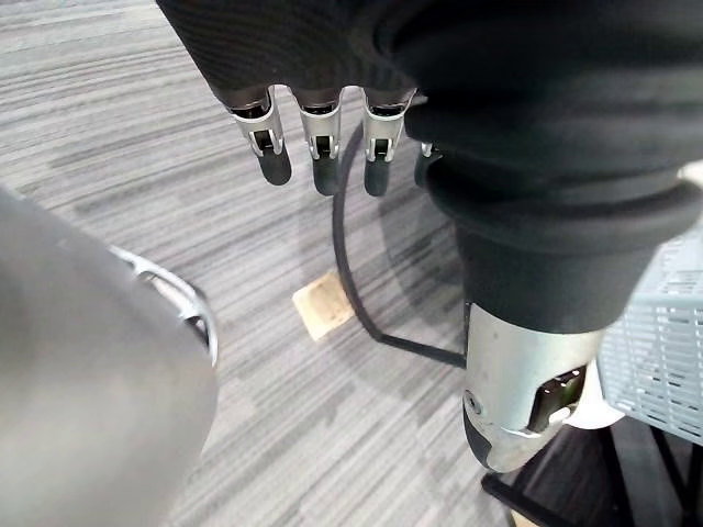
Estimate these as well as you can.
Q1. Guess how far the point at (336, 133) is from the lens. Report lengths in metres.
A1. 0.16

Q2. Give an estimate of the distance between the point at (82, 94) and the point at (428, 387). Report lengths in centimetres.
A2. 74

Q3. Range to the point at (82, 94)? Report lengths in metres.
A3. 0.43

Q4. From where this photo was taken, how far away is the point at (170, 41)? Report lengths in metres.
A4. 0.48

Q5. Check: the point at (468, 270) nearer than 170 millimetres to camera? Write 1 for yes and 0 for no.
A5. 1

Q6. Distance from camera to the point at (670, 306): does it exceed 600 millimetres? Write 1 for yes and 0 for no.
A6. 0

